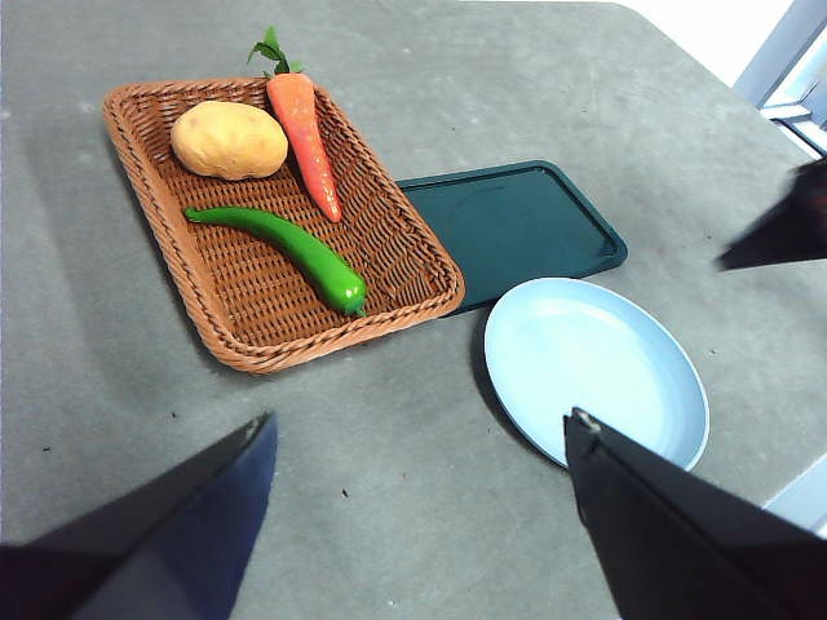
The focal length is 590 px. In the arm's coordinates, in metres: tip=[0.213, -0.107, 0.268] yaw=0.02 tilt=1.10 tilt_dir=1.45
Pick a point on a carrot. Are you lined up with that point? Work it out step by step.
Carrot: pixel (291, 93)
Spot straight below the gripper: below the image
Error right in the image ~ -0.072 m
Error up in the image ~ 0.405 m
Image right, in the arm's axes = (cos(yaw), sin(yaw)) = (cos(0.02), sin(0.02)) = (1.000, 0.020)
Image up, in the arm's axes = (-sin(yaw), cos(yaw)) = (-0.020, 1.000)
Move = error right * image right + error up * image up = -0.072 * (1.000, 0.020) + 0.405 * (-0.020, 1.000) = (-0.080, 0.404) m
Target = tip + move = (0.213, -0.107) + (-0.080, 0.404) = (0.133, 0.297) m
Length of the move = sqrt((-0.080)**2 + 0.404**2) = 0.412 m
Lined up (within 0.02 m)? 0.412 >= 0.02, so no
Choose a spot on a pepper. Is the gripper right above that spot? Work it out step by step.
Pepper: pixel (340, 287)
Spot straight below the gripper: below the image
Error right in the image ~ -0.008 m
Error up in the image ~ 0.231 m
Image right, in the arm's axes = (cos(yaw), sin(yaw)) = (cos(0.02), sin(0.02)) = (1.000, 0.020)
Image up, in the arm's axes = (-sin(yaw), cos(yaw)) = (-0.020, 1.000)
Move = error right * image right + error up * image up = -0.008 * (1.000, 0.020) + 0.231 * (-0.020, 1.000) = (-0.013, 0.231) m
Target = tip + move = (0.213, -0.107) + (-0.013, 0.231) = (0.200, 0.124) m
Length of the move = sqrt((-0.013)**2 + 0.231**2) = 0.231 m
Lined up (within 0.02 m)? 0.231 >= 0.02, so no
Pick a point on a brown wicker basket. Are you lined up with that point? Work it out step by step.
Brown wicker basket: pixel (260, 317)
Spot straight below the gripper: below the image
Error right in the image ~ -0.062 m
Error up in the image ~ 0.213 m
Image right, in the arm's axes = (cos(yaw), sin(yaw)) = (cos(0.02), sin(0.02)) = (1.000, 0.020)
Image up, in the arm's axes = (-sin(yaw), cos(yaw)) = (-0.020, 1.000)
Move = error right * image right + error up * image up = -0.062 * (1.000, 0.020) + 0.213 * (-0.020, 1.000) = (-0.066, 0.212) m
Target = tip + move = (0.213, -0.107) + (-0.066, 0.212) = (0.147, 0.105) m
Length of the move = sqrt((-0.066)**2 + 0.212**2) = 0.222 m
Lined up (within 0.02 m)? 0.222 >= 0.02, so no
